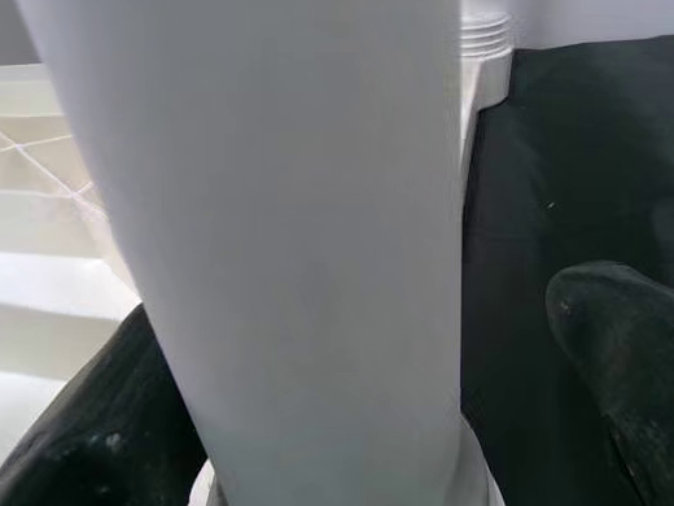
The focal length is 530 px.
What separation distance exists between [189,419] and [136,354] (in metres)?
0.011

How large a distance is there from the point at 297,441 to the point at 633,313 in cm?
4.9

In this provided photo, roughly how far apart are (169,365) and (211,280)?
1.7 cm

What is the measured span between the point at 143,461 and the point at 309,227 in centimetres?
3.3

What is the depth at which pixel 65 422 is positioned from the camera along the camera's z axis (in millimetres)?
59

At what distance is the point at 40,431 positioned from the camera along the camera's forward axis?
0.059m

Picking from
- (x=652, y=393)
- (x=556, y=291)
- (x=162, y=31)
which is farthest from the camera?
(x=556, y=291)

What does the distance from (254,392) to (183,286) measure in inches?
0.57

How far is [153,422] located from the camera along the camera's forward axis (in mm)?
62

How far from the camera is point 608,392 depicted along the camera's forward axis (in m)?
0.076

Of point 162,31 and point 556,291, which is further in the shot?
point 556,291

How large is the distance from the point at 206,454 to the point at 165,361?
1.6 centimetres

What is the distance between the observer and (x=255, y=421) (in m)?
0.061

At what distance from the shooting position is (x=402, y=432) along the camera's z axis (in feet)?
0.202

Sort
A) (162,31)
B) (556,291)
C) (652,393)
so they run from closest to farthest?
(162,31) < (652,393) < (556,291)

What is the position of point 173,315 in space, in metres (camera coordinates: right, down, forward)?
(-0.018, 0.007, 0.058)

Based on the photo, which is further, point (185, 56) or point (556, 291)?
point (556, 291)

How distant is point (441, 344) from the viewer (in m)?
0.061

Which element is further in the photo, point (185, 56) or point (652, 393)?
point (652, 393)

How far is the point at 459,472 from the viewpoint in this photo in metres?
0.074

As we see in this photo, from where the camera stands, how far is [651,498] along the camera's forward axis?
0.213 ft

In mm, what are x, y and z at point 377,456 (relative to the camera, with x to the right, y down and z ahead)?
(5, 23, 61)

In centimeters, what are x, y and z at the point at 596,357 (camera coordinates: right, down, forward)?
(4.0, 1.6, 7.9)
